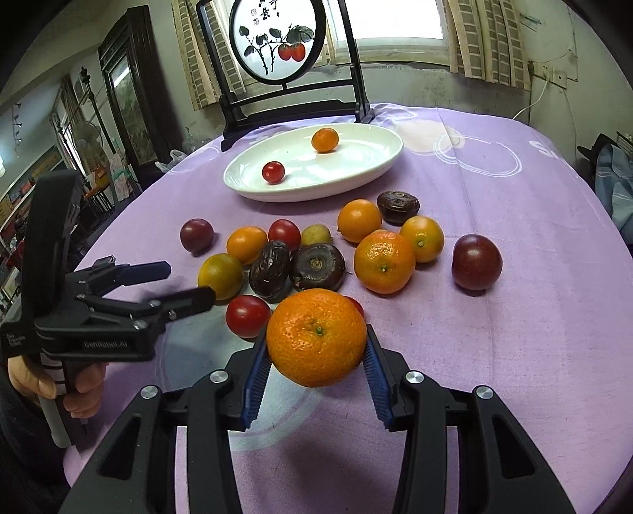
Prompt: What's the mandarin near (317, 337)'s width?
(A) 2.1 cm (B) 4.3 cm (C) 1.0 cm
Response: B

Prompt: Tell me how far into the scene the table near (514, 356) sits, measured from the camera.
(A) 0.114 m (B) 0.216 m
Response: A

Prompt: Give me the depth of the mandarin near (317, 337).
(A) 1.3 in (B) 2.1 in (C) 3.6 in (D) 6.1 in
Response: C

